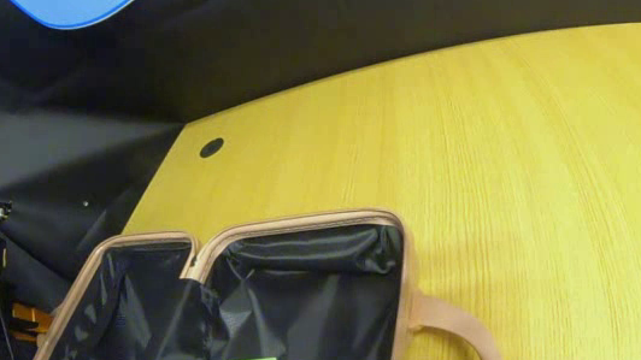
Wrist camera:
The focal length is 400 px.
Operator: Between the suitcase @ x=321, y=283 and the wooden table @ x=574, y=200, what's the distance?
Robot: 28.6 centimeters
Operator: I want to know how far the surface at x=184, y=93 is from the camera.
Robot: 71.0 centimeters
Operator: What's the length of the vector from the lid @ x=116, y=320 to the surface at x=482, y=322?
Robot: 39.9 centimeters
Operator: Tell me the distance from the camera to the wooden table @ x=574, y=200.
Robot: 34.3 centimeters
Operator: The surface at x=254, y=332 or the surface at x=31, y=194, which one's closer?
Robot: the surface at x=254, y=332
